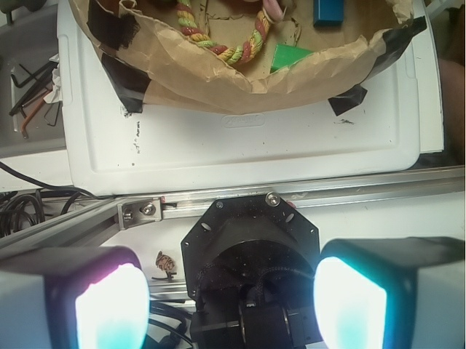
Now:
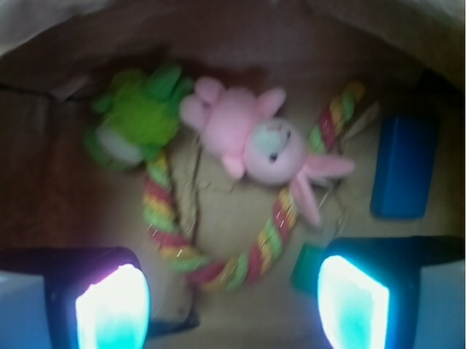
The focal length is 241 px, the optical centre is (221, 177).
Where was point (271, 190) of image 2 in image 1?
[252, 16]
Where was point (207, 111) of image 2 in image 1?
out of view
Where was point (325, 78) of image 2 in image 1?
out of view
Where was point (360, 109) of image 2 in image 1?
out of view
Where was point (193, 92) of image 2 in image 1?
out of view
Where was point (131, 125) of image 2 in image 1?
out of view
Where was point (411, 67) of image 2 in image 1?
out of view
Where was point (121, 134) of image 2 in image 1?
out of view
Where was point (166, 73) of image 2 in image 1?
out of view
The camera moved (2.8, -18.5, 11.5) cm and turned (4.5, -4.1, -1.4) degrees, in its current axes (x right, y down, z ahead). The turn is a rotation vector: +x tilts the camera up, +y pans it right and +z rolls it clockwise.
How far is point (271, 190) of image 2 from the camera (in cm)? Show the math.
Same point in image 1: (252, 16)
Lens distortion: too large to triangulate
Depth by eye ≈ 18.6 cm
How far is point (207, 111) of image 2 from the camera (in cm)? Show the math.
Same point in image 1: out of view, so can't triangulate
Depth by eye ≈ 15.5 cm
